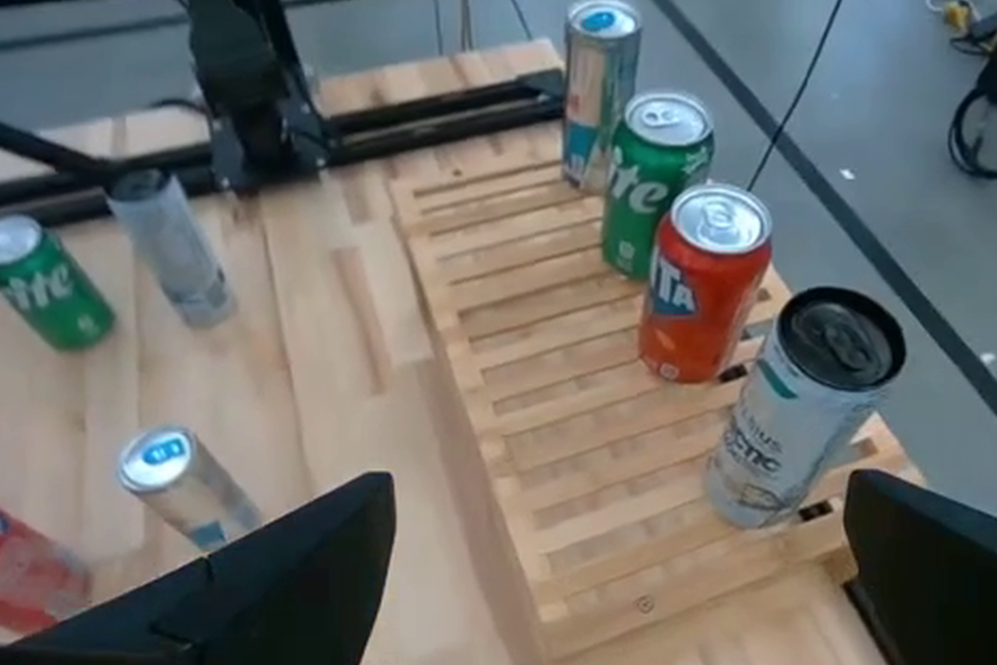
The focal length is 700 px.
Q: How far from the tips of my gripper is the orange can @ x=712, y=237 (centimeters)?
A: 28.9 cm.
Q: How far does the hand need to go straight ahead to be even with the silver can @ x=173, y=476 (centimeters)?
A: 30.8 cm.
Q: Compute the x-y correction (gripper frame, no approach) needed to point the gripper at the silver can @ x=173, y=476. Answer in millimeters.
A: Left: 269 mm, then down: 166 mm.
